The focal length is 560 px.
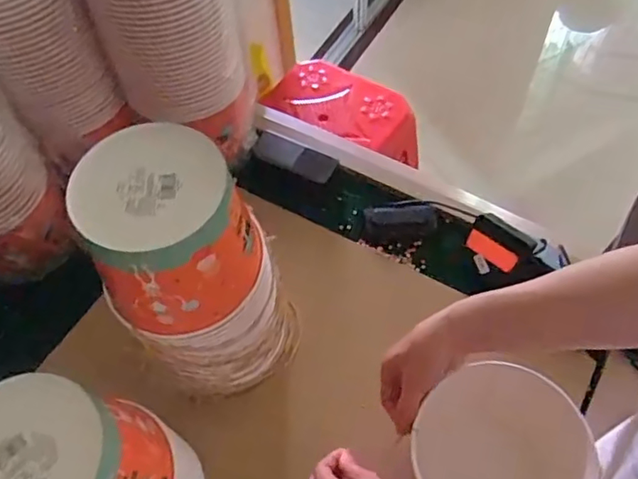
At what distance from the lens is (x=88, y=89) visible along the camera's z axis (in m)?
0.69

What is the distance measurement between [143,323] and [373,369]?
1.010ft

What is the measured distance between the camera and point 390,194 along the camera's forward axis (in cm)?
80.0

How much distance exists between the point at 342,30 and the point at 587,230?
132.3cm

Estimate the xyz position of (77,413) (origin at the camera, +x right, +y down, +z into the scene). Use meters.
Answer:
(-0.189, 0.136, 0.437)

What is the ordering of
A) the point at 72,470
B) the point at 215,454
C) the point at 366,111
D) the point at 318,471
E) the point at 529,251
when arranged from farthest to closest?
the point at 366,111, the point at 529,251, the point at 215,454, the point at 318,471, the point at 72,470

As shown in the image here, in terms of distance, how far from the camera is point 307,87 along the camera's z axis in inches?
46.28

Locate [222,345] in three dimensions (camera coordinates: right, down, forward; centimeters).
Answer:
(-9.8, 10.7, 56.3)

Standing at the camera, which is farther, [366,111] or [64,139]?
[366,111]

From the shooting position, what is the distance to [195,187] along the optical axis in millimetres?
460

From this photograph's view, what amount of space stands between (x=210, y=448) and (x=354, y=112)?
0.73 meters

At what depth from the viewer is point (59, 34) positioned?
0.64m

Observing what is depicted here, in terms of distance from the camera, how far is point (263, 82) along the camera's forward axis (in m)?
1.19

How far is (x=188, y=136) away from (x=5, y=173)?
0.27 meters

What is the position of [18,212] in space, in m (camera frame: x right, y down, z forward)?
(-0.350, -0.031, 0.651)

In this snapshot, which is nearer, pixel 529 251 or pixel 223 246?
pixel 223 246

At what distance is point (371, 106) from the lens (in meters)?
1.13

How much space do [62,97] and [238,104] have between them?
236mm

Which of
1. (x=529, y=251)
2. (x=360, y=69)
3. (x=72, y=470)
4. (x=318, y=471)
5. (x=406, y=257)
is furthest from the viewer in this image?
(x=360, y=69)

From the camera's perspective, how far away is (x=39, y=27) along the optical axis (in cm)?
62.1

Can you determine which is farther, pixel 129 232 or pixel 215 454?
pixel 215 454

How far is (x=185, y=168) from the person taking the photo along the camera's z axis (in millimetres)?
469

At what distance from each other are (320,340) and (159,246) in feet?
1.07
